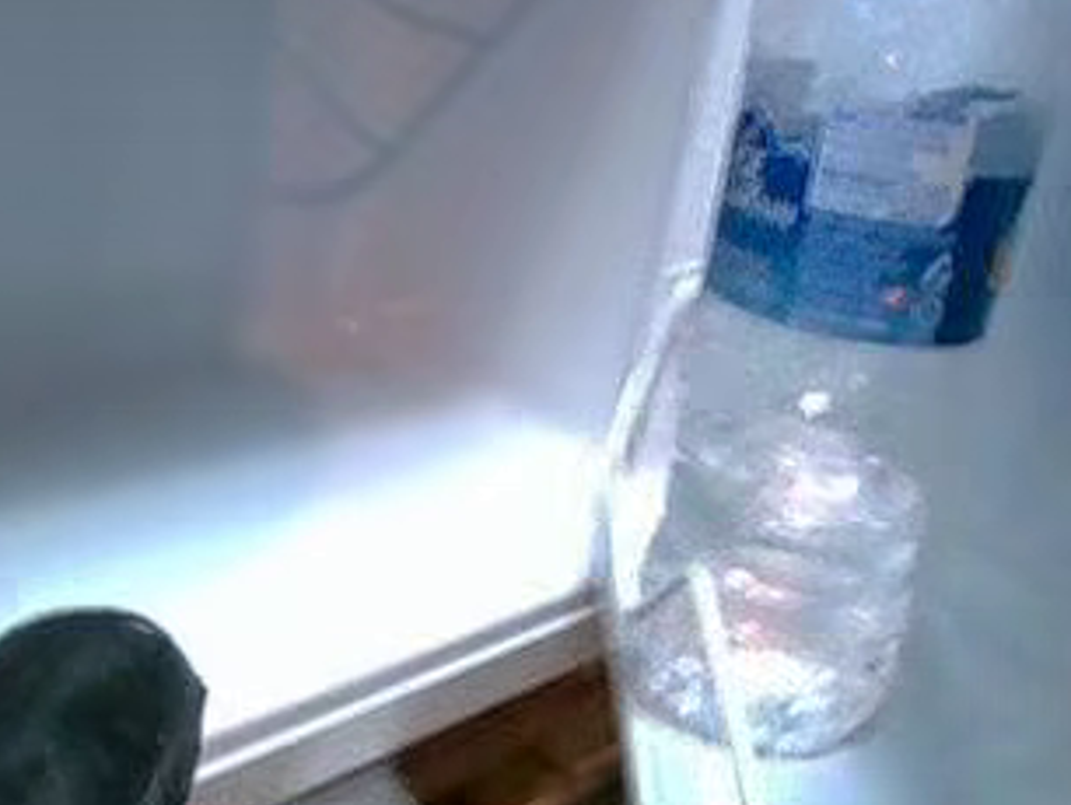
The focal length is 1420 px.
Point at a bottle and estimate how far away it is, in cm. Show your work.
Location: (908, 8)
Edges: (722, 201), (1004, 269)
Apparent span = sqrt((1004 - 722)**2 + (269 - 201)**2) = 290 px
Actual span ~ 5.5 cm
Distance = focal length * actual span / apparent span = 1420 * 5.5 / 290 = 26.9 cm
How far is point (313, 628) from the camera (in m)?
0.414
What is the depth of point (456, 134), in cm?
50.4
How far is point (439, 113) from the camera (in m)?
0.501
